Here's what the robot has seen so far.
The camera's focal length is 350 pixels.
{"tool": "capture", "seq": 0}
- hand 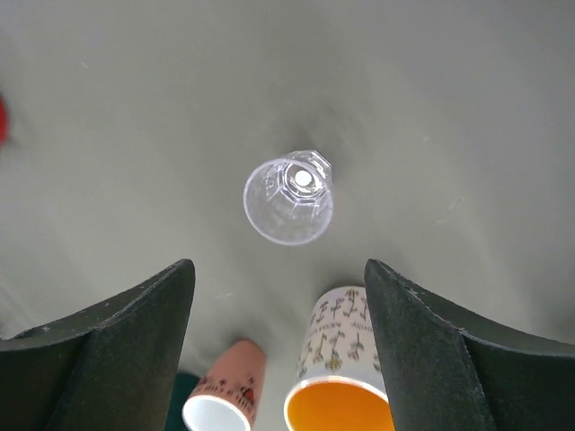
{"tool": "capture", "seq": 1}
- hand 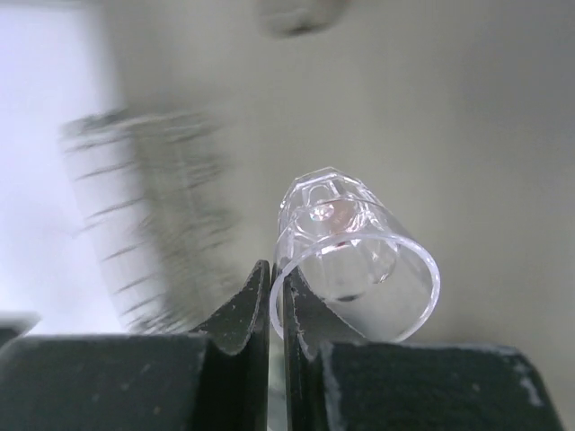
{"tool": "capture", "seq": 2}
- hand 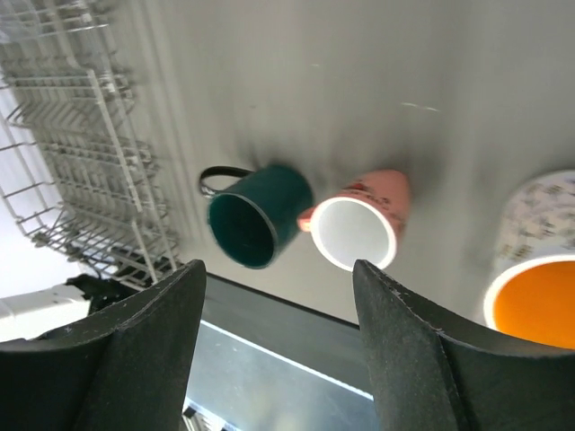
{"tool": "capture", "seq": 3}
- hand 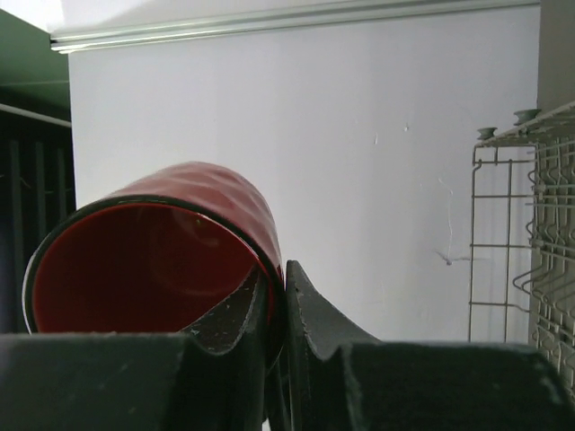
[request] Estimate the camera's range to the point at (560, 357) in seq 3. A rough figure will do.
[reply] The range from the camera to the point at (560, 357) in seq 3 is 484 mm.
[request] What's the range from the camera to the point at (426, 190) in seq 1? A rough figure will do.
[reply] The camera's distance to the point at (426, 190) in seq 1 comes out to 295 mm.
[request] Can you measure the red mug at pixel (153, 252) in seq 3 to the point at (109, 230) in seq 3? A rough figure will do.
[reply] A straight line from the red mug at pixel (153, 252) in seq 3 to the point at (109, 230) in seq 3 would be 31 mm long.
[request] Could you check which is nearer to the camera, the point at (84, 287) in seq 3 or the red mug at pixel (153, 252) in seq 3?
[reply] The point at (84, 287) in seq 3 and the red mug at pixel (153, 252) in seq 3 differ in depth, and the closer of them is the point at (84, 287) in seq 3.
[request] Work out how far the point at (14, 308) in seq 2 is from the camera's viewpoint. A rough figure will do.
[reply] The point at (14, 308) in seq 2 appears at a camera distance of 466 mm.
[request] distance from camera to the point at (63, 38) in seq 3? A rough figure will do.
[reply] Relative to the camera, the point at (63, 38) in seq 3 sits at a depth of 726 mm.
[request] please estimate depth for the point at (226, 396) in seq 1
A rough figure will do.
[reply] Relative to the camera, the point at (226, 396) in seq 1 sits at a depth of 42 mm.
